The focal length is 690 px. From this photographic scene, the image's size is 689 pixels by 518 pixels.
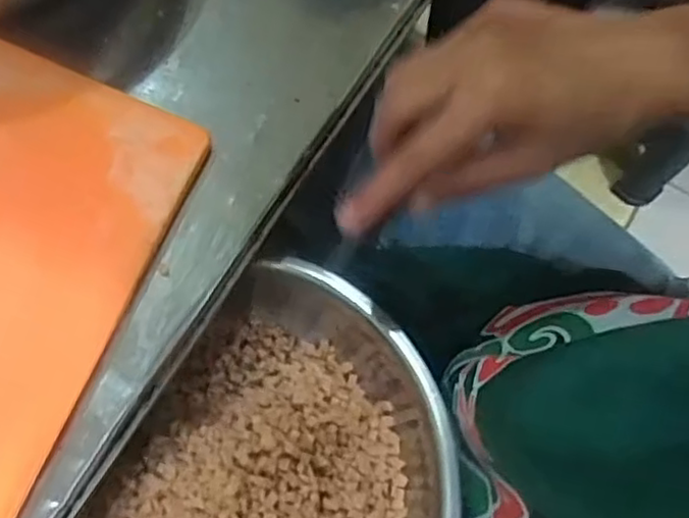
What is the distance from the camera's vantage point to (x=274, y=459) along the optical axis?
0.365 meters

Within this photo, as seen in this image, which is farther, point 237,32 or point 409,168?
point 237,32

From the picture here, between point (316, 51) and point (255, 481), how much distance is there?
24.1 cm

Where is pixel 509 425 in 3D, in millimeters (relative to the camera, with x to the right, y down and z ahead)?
(61, 63, 265)

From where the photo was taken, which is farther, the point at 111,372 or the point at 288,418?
the point at 288,418

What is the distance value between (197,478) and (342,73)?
0.239 metres

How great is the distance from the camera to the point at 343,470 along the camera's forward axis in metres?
0.392

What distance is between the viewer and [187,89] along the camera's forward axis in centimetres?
37.4

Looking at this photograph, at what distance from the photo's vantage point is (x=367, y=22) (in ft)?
1.353

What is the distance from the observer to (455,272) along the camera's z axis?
0.461 metres

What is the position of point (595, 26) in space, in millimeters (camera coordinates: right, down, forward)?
(103, -96, 301)

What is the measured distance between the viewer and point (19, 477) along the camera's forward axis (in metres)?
0.304

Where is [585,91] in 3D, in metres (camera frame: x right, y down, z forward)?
(0.095, -0.067, 0.290)

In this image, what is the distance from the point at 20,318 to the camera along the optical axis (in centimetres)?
32.2

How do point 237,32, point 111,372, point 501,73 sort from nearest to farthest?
point 501,73, point 111,372, point 237,32

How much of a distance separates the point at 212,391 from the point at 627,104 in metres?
0.271

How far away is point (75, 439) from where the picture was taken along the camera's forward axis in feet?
1.043

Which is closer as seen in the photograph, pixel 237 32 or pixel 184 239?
pixel 184 239

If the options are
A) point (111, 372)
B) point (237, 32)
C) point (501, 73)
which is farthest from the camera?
point (237, 32)

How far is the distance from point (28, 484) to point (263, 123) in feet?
0.715

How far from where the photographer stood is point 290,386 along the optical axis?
0.410 metres

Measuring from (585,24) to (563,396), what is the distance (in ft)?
0.507
